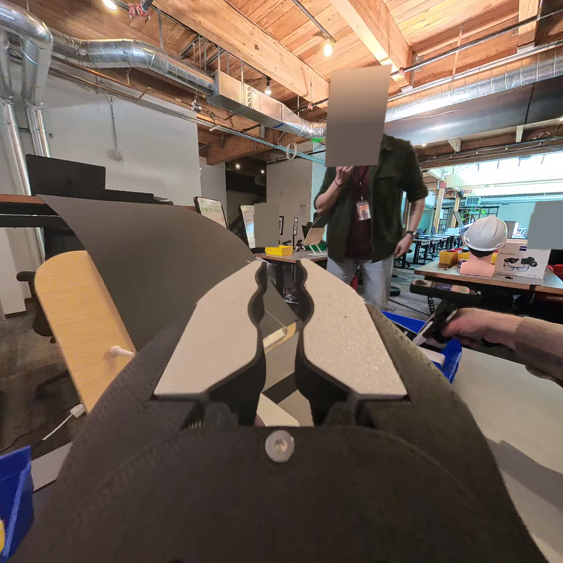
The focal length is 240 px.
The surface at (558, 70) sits 2.4 metres from the camera.
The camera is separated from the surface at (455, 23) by 2.8 metres.
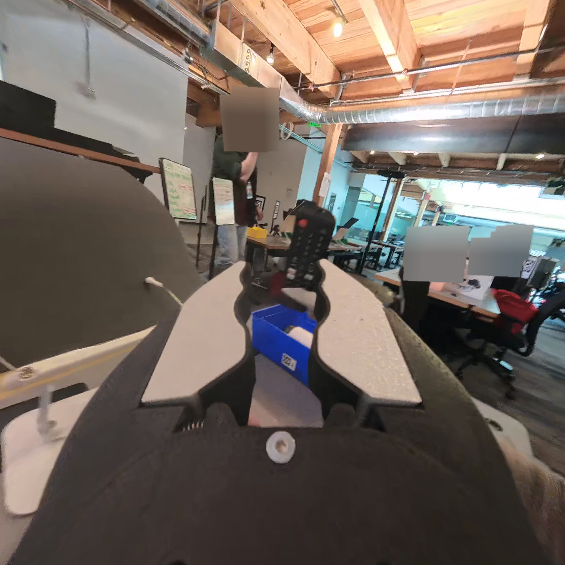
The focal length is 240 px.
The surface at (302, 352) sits 0.5 metres from the camera.
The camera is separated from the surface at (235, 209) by 2.3 metres.
